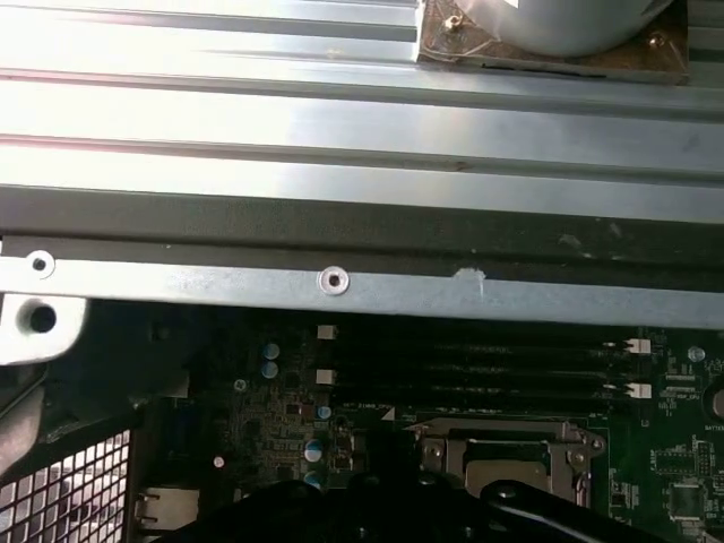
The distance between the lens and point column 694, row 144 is 0.26 m.
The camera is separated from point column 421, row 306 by 0.08 m.
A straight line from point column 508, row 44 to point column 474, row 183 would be 0.09 m long.
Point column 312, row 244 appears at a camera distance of 0.08 m.
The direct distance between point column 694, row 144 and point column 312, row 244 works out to 0.28 m.
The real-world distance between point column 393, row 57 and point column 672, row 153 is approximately 0.17 m.
